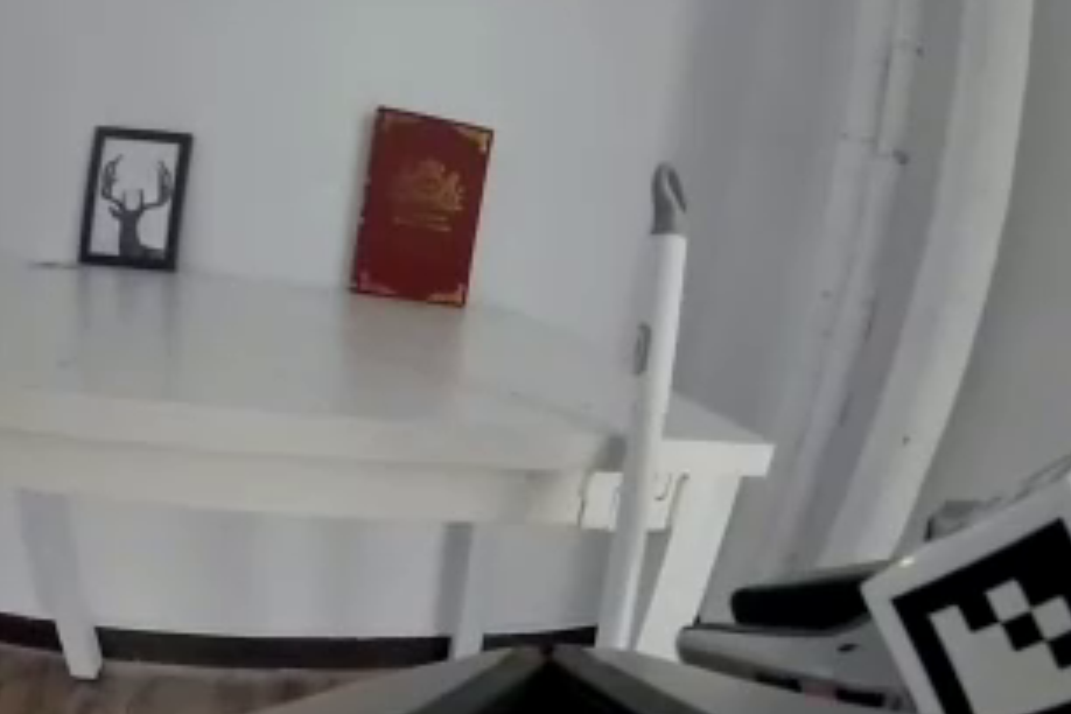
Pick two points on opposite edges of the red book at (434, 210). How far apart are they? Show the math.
Real size ≈ 16.6 cm
Edges: (363, 199), (477, 217)
Size in pixels = √((477 - 363)² + (217 - 199)²) = 115 px
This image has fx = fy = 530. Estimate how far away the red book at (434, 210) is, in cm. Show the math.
Distance = focal length × real size / size in pixels = 530 × 16.6 / 115 = 76.5 cm
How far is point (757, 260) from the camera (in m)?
0.980
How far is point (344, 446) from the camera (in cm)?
24.7
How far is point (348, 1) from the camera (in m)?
0.646
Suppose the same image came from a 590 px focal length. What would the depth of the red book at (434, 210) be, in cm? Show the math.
Distance = focal length × real size / size in pixels = 590 × 16.6 / 115 = 85.2 cm
